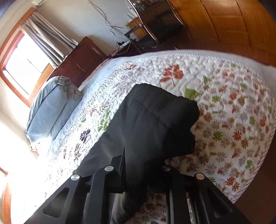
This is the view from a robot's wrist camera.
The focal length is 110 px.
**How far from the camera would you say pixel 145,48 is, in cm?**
118.6 cm

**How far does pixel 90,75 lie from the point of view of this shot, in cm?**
152.1 cm

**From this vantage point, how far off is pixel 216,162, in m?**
0.125 m

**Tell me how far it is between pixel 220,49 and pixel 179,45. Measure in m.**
0.610 m

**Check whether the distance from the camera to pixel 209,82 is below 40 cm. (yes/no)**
yes

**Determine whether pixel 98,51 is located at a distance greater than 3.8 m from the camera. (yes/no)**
no

